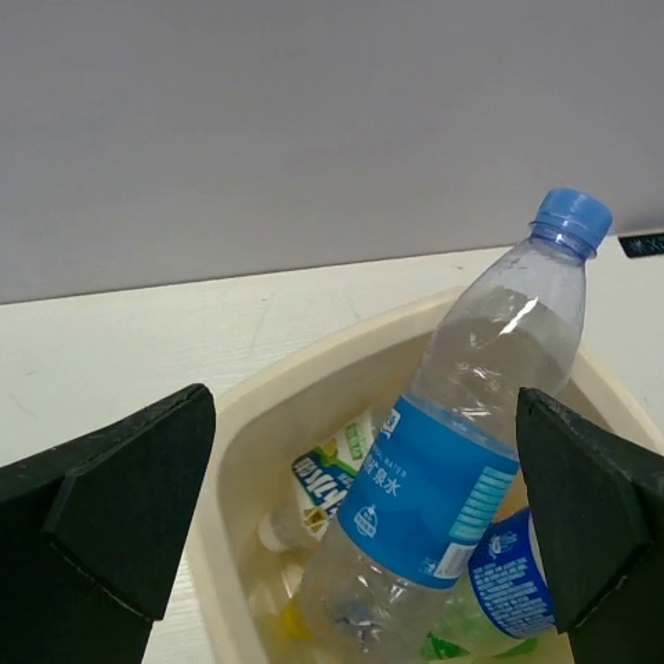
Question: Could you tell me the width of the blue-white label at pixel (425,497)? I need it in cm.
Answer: 5.9

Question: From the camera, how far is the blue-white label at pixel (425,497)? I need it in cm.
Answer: 22.1

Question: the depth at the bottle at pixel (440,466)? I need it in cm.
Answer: 21.8

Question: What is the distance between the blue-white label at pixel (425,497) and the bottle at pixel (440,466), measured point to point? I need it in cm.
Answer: 1.4

